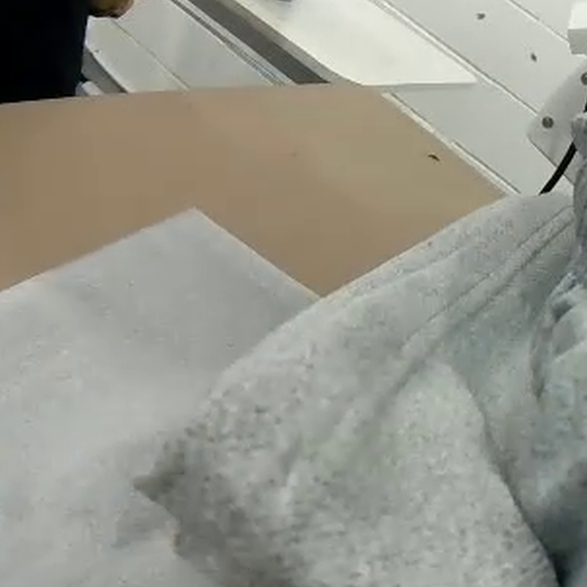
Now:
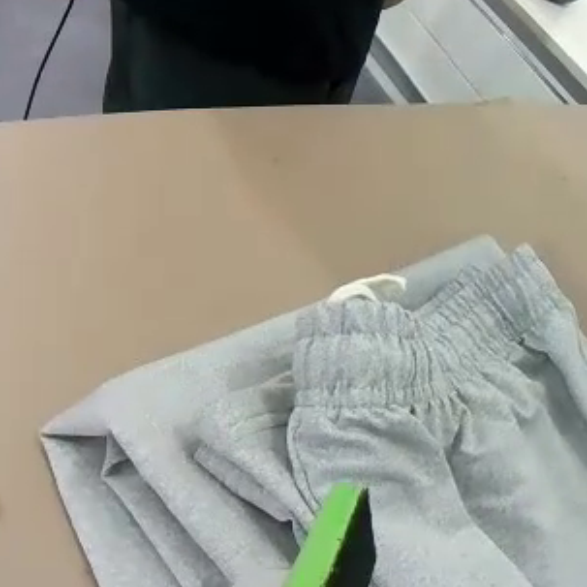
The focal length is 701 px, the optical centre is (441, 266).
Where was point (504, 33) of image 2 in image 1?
[245, 58]
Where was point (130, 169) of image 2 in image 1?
out of view
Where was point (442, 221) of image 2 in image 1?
[151, 206]
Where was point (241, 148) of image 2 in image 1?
out of view
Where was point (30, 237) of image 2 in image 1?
out of view
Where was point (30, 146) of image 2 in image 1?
out of view
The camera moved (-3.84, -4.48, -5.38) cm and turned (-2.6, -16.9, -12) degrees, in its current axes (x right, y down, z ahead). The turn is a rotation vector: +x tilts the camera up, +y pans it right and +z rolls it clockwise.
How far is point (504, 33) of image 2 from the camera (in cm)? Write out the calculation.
Same point in image 1: (245, 58)
Lens distortion: too large to triangulate
Estimated depth ≈ 205.0 cm
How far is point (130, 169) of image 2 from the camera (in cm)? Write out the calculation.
Same point in image 1: out of view, so can't triangulate
Estimated depth ≈ 33.3 cm
